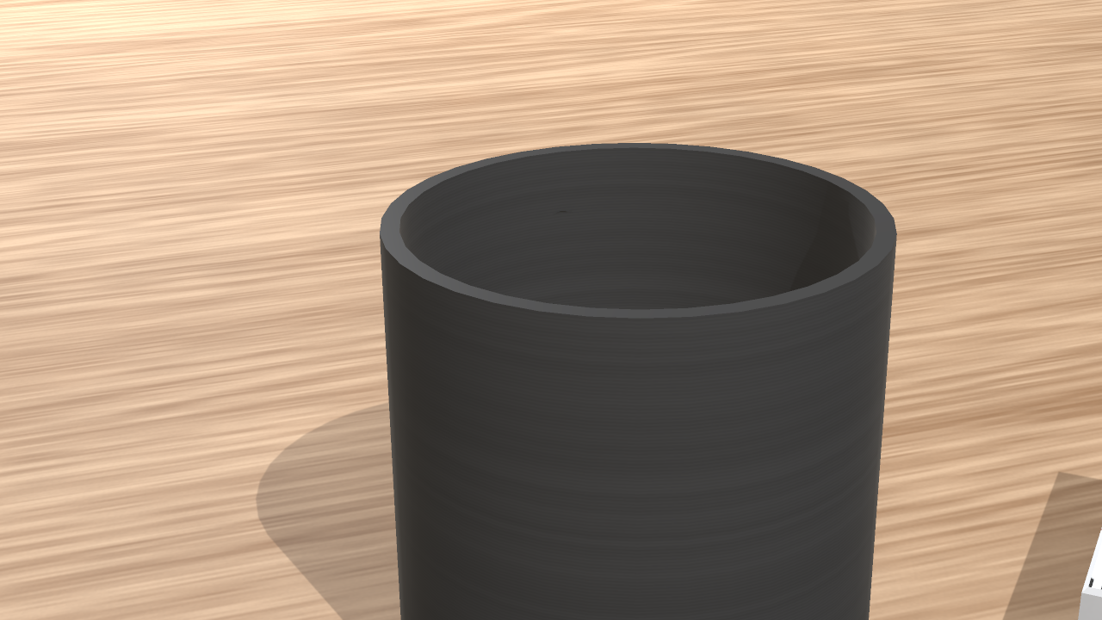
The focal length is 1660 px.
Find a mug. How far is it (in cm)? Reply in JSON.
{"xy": [634, 404], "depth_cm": 22.6}
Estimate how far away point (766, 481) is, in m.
0.235
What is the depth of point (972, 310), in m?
0.422
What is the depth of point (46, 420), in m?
0.370
